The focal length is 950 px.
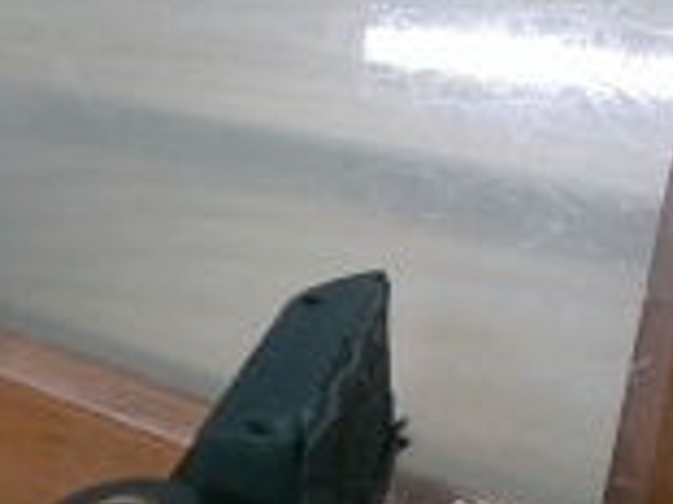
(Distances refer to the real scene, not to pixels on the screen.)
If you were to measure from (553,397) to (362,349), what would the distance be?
9.4 centimetres

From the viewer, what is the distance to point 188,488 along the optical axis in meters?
0.073

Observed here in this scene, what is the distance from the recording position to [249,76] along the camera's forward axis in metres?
0.270

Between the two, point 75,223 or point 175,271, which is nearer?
point 175,271

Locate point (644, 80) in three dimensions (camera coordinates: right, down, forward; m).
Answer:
(0.071, -0.040, 0.211)

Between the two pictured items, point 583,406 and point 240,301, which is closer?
point 583,406

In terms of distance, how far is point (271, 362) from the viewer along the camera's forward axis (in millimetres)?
86

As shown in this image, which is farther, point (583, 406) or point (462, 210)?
point (462, 210)

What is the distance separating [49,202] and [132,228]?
32 millimetres

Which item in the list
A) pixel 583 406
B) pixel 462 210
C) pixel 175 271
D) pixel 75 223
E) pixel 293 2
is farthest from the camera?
pixel 293 2

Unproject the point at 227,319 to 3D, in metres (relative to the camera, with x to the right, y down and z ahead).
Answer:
(-0.023, 0.015, 0.219)

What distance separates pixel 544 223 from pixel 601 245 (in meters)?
0.014

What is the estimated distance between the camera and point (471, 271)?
0.199m

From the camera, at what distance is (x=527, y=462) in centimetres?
16.8

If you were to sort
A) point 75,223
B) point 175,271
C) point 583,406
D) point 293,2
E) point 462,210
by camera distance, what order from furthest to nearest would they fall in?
point 293,2
point 75,223
point 175,271
point 462,210
point 583,406

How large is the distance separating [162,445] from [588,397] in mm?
80

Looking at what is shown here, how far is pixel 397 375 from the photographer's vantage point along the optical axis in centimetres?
19.1

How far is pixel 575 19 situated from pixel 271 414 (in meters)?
0.184

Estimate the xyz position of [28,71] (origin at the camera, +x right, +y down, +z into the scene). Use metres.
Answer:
(-0.091, -0.055, 0.313)

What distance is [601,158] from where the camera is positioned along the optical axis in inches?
7.98

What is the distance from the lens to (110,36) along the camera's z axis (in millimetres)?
308

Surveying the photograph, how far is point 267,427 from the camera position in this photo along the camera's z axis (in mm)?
75

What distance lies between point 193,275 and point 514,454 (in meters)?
0.095
